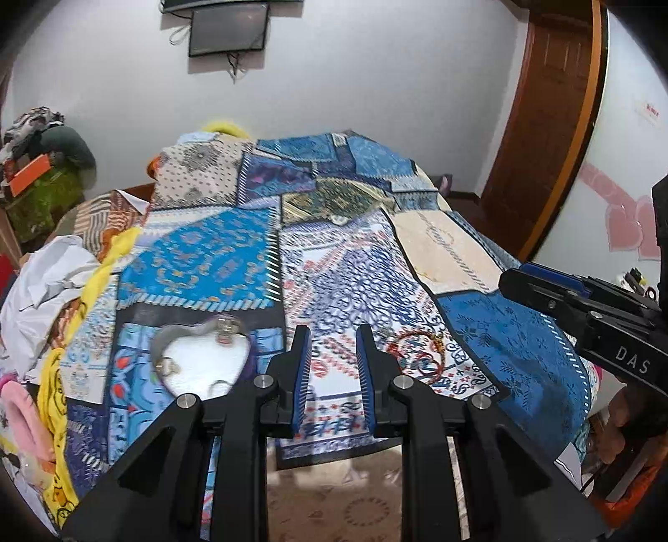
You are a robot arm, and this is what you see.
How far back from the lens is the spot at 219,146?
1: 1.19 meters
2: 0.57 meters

2

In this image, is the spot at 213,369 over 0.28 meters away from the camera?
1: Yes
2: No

2

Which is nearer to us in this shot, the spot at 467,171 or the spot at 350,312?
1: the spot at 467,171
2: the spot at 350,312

2

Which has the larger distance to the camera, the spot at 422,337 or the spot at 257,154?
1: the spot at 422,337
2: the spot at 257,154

2

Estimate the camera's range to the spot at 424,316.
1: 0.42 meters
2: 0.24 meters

2

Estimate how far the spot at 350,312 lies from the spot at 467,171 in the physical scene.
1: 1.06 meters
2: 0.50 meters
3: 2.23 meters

3

